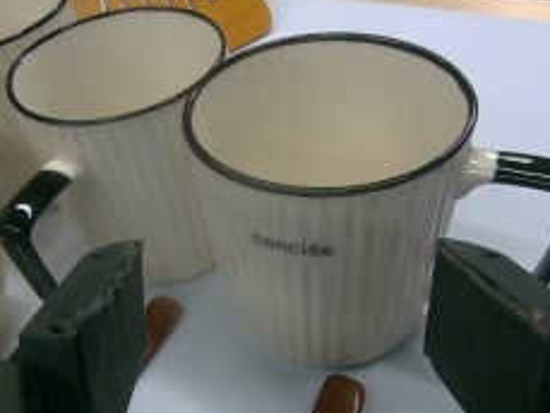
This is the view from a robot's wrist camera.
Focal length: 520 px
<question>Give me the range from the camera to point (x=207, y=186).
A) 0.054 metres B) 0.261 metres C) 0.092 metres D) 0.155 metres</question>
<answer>D</answer>
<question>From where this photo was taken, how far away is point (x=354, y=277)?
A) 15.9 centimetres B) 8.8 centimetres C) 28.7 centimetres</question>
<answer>A</answer>
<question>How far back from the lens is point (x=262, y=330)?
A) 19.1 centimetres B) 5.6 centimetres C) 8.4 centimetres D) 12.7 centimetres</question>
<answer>A</answer>
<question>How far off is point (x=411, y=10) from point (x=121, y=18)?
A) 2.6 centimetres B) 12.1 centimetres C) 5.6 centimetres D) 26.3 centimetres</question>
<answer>D</answer>
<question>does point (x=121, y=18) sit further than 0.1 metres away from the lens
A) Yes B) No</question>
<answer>A</answer>
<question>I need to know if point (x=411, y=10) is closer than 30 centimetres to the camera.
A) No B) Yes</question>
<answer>A</answer>
